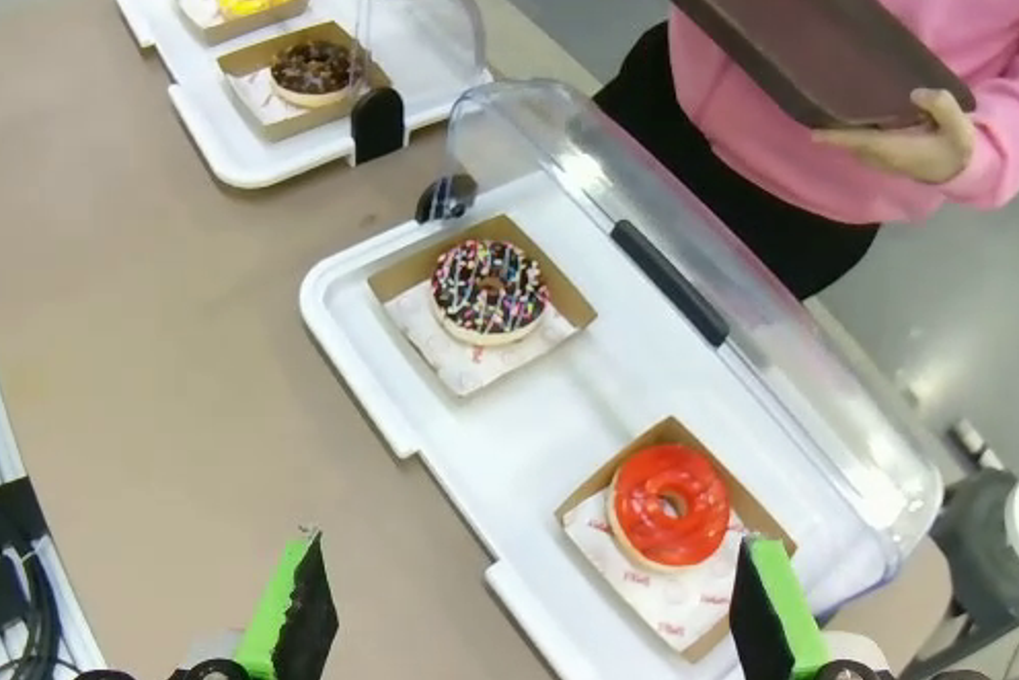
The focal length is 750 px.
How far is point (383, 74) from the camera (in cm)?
71.2
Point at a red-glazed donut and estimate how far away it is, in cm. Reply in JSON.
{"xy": [668, 508], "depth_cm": 52.7}
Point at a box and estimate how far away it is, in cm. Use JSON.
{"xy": [668, 432], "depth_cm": 55.5}
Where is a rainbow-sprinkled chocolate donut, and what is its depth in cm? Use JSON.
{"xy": [489, 292], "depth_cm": 58.7}
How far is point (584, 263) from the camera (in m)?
0.66
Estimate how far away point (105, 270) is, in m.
0.58
